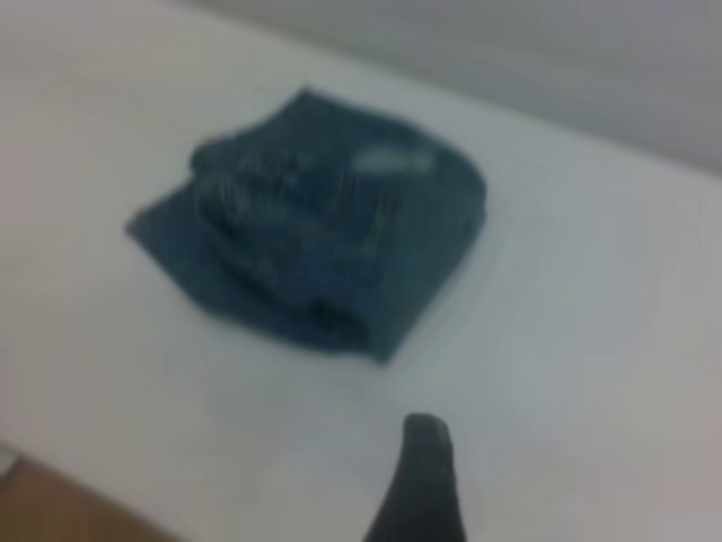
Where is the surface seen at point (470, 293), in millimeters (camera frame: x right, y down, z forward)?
(102, 13, 602)

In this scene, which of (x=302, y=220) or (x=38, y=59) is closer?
(x=302, y=220)

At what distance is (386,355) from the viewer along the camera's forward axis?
1.764 ft

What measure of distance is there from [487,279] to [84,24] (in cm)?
58.4

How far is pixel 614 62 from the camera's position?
780 mm

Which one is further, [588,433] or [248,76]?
[248,76]

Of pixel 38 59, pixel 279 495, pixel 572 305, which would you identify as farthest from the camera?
pixel 38 59

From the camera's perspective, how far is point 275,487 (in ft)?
1.571

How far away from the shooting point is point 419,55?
34.25 inches

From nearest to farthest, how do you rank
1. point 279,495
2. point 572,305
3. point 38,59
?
point 279,495
point 572,305
point 38,59

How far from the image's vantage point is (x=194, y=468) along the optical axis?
484 mm

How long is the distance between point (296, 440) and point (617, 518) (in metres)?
0.230

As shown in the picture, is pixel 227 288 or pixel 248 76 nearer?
pixel 227 288

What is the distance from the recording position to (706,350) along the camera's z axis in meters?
0.575

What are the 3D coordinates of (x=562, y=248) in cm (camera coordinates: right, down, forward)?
(19.4, -2.7, 64.4)

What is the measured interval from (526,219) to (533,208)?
0.018 meters

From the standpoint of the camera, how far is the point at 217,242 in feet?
1.966

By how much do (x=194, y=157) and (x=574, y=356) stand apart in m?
0.390

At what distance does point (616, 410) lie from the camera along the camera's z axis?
1.749 ft

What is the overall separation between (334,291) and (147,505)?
0.701ft

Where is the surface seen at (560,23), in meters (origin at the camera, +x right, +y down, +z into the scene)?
(0.230, -0.286, 0.777)

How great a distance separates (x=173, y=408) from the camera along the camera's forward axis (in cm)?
51.3

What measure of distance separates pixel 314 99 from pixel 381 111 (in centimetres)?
7.7
